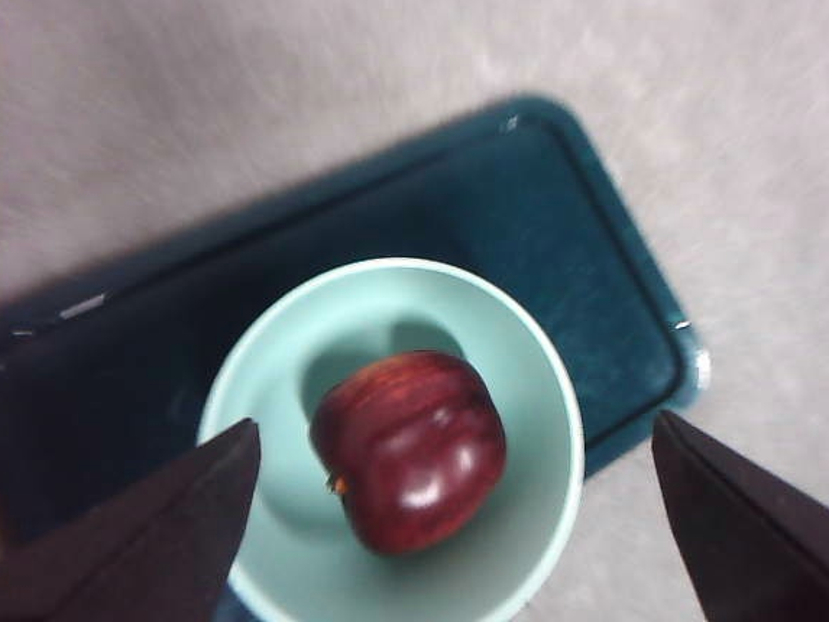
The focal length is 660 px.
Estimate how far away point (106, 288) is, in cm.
24.4
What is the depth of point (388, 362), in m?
0.23
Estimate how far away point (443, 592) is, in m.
0.22
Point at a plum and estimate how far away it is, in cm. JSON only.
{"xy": [408, 450], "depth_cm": 21.0}
